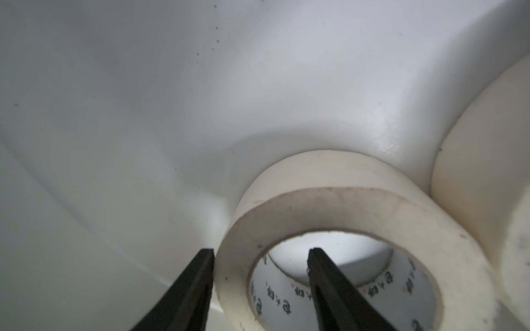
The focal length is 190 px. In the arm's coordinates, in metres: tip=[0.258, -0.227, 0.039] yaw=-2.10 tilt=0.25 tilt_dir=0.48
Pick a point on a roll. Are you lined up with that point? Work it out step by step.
Roll: at (481, 175)
Going straight down, the gripper lands at: (261, 260)
Offset right in the image ≈ 0.078 m
Offset up in the image ≈ 0.051 m
Image right, in the arm's axes = (cos(yaw), sin(yaw)) = (cos(-2.10), sin(-2.10)) = (-0.505, -0.863)
Image up, in the arm's axes = (-sin(yaw), cos(yaw)) = (0.863, -0.505)
Move = offset right × image right + offset up × image up = 0.078 × (-0.505, -0.863) + 0.051 × (0.863, -0.505) = (0.005, -0.093) m
New position = tip + move = (0.258, -0.227) + (0.005, -0.093) = (0.263, -0.320) m
Length of the move = √(0.005² + (-0.093)²) = 0.093 m
Lined up (within 0.02 m)? 0.093 ≥ 0.02, so no
